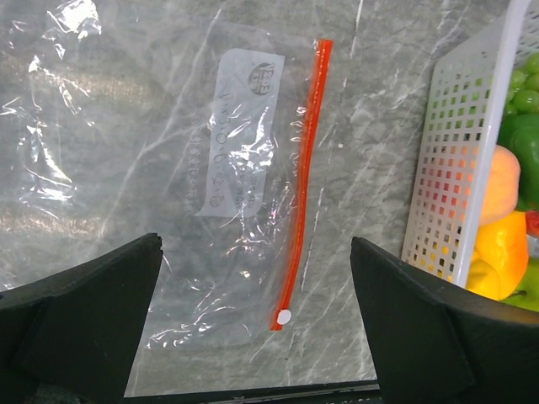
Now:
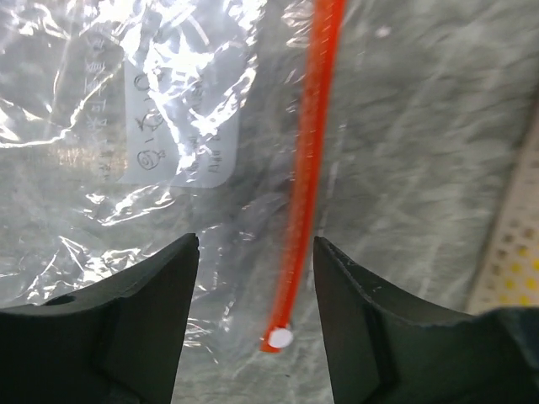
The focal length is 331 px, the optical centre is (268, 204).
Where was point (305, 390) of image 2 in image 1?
[296, 370]
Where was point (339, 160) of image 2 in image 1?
[319, 210]
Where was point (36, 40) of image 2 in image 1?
[170, 143]
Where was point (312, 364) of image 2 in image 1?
[302, 348]
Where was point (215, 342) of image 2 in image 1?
[241, 332]
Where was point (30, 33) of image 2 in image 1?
[169, 140]
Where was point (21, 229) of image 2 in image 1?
hidden
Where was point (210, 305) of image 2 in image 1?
[241, 303]
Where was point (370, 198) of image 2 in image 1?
[336, 232]
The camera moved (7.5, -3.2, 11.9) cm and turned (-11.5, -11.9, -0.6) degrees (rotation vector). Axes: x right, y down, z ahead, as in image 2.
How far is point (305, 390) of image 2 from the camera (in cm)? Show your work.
Same point in image 1: (296, 370)
Lens distortion: small
Corrected for the turn = (296, 370) rotated by (11.5, 11.9, 0.6) degrees = (361, 298)
Shift in y = 298 - 390 = -92 px
Pixels from centre = 298 - 204 = 94 px
Depth = (focal length * move down - pixels from centre * move ahead) / shift = (331 * (-3.2) - 94 * 11.9) / (-92) = (-1059.2 - 1118.6) / (-92) = -2177.8 / (-92) = 23.7 cm
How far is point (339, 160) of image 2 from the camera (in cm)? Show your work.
Same point in image 1: (319, 210)
Lens distortion: small
Corrected for the turn = (319, 210) rotated by (11.5, 11.9, 0.6) degrees = (395, 142)
Shift in x = 395 - 339 = 56 px
Pixels from centre = 395 - 268 = 127 px
Depth = (focal length * move right - pixels from centre * move ahead) / shift = (331 * 7.5 - 127 * 11.9) / 56 = (2482.5 - 1511.3) / 56 = 971.2 / 56 = 17.3 cm
